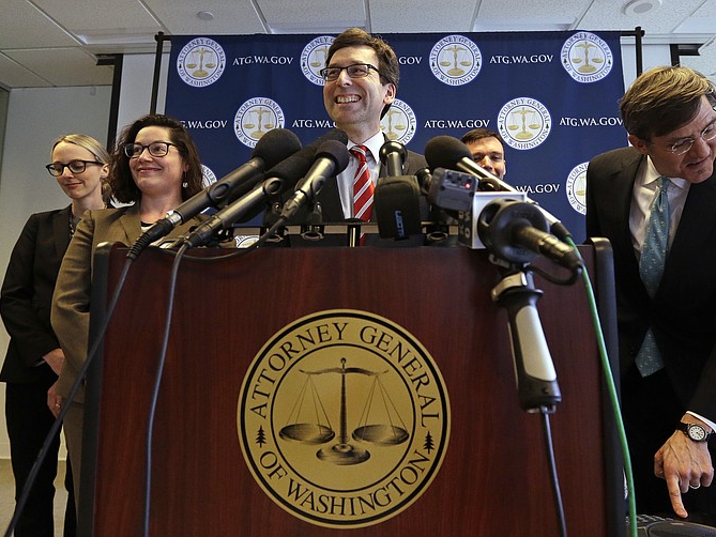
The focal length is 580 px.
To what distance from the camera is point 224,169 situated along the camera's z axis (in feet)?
11.3

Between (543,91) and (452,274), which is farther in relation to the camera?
(543,91)

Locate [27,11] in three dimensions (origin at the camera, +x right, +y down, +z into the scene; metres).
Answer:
(-2.02, -1.58, 3.62)

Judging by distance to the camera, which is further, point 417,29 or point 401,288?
point 417,29

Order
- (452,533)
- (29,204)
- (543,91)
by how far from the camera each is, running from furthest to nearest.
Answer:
(29,204), (543,91), (452,533)

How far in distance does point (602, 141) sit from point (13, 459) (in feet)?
10.5

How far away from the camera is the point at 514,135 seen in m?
3.33

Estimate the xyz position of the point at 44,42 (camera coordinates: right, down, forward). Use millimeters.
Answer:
(-2113, -1526, 3988)

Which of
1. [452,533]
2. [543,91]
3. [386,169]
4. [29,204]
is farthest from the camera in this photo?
[29,204]

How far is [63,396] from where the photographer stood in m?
1.57

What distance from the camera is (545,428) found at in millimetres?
606

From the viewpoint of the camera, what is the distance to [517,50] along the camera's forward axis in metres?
3.38

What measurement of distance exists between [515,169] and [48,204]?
3.54m

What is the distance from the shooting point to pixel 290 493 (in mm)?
660

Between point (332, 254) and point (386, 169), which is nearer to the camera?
point (332, 254)

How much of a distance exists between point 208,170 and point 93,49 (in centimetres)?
146

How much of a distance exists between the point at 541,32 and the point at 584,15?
1.41 feet

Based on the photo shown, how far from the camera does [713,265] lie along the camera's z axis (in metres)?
1.23

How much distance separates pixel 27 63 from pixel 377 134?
3844mm

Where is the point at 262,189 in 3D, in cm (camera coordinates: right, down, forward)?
(-13, -10, 77)

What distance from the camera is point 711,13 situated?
11.5 ft

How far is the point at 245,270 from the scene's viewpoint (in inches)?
27.7

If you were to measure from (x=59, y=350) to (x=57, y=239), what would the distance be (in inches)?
16.5
